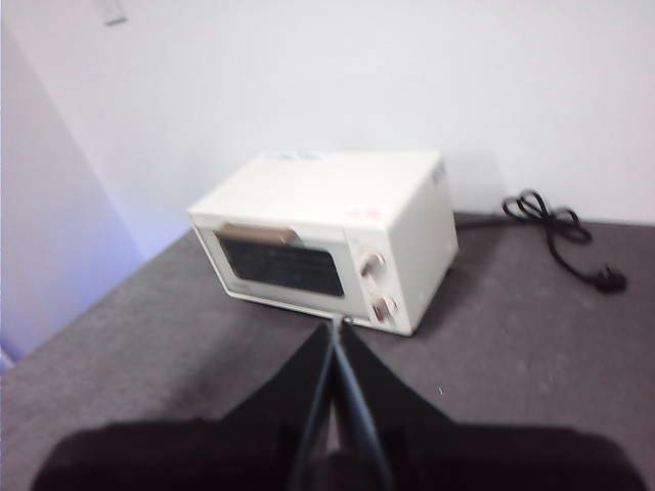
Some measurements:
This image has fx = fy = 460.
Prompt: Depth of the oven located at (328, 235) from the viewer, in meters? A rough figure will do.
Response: 0.59 meters

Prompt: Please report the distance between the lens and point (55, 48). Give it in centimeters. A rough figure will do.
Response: 118 centimeters

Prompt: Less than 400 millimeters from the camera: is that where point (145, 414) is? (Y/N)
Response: N

